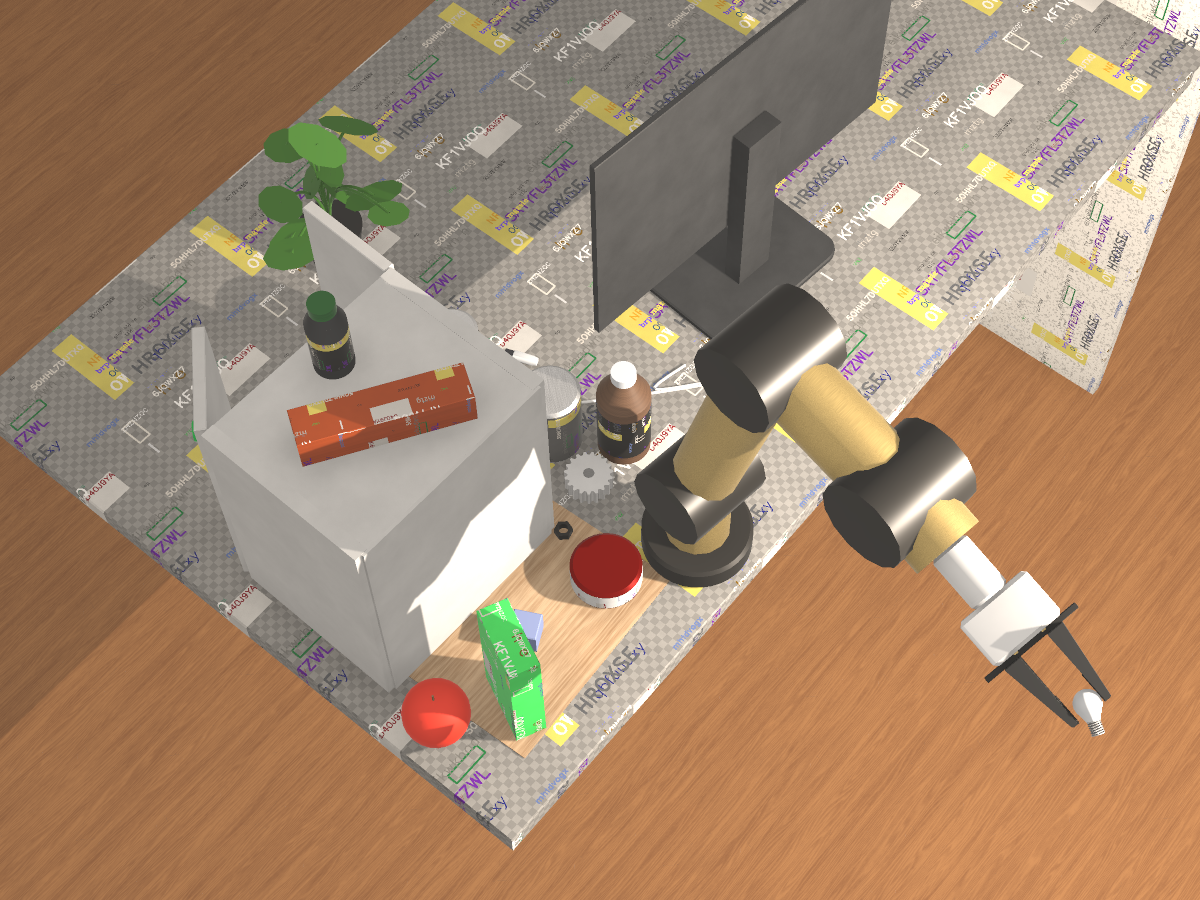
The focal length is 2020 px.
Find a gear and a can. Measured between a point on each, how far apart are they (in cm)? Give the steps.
Gear: at (588, 477), depth ~ 243.4 cm
Can: at (606, 570), depth ~ 232.9 cm
Offset in the image plane ~ 10.8 cm
Depth offset = 243.4 - 232.9 = 10.5 cm
Distance = sqrt(offset in the image plane**2 + depth offset**2) = sqrt(10.8**2 + 10.5**2) = 15.1 cm
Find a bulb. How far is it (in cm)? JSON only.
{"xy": [1089, 709], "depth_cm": 188.8}
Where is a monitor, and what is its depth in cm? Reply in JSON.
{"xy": [732, 169], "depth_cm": 239.4}
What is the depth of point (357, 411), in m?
2.056
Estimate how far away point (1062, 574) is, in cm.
331.6
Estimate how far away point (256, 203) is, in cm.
265.6
